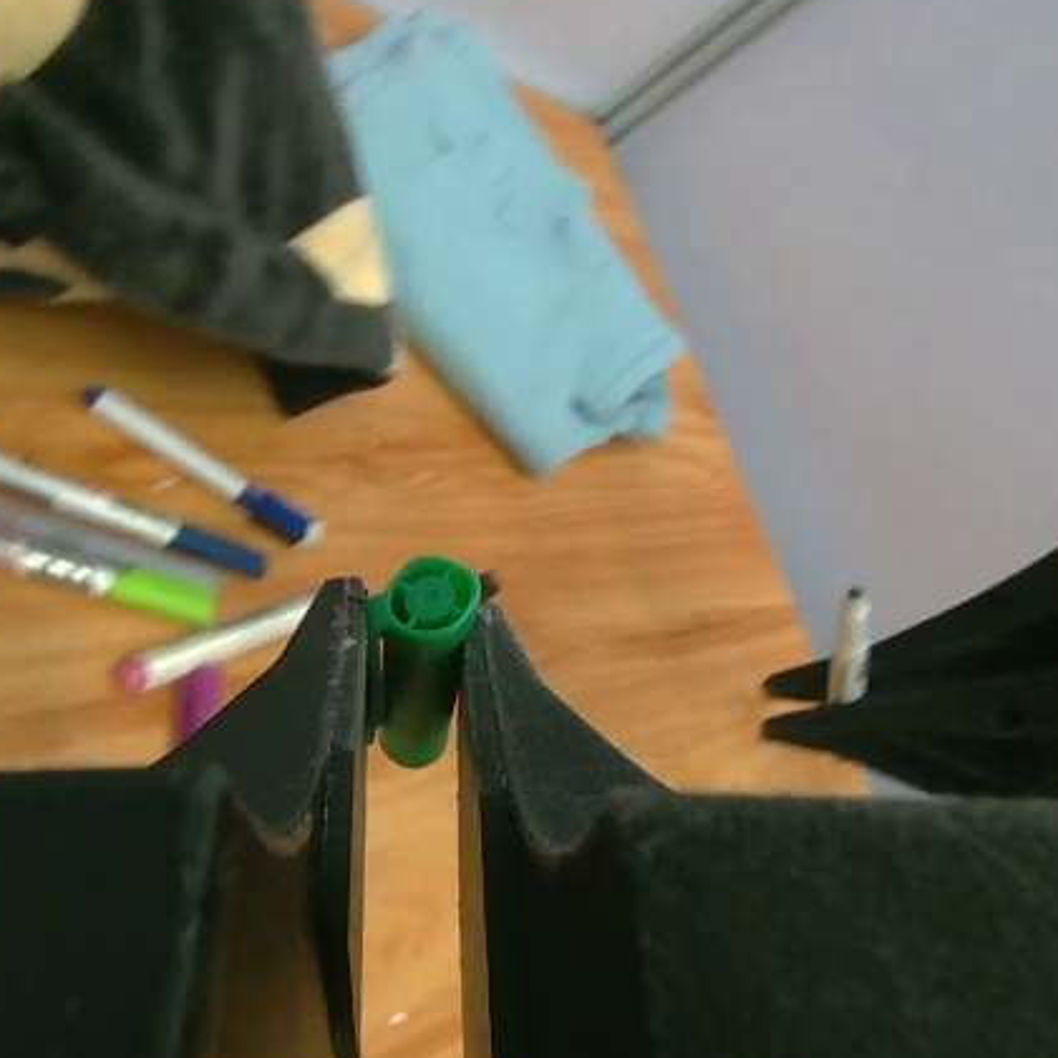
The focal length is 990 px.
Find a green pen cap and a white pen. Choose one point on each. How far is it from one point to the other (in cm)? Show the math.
Green pen cap: pixel (421, 620), depth ≈ 12.1 cm
White pen: pixel (265, 507), depth ≈ 40.1 cm
Offset across the image ≈ 6.5 cm
Depth offset = 40.1 − 12.1 = 28.0 cm
Total distance = √(offset across the image² + depth offset²) = √(6.5² + 28.0²) = 28.7 cm
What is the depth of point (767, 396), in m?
0.824
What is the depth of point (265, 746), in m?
0.087
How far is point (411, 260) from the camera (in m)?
0.518
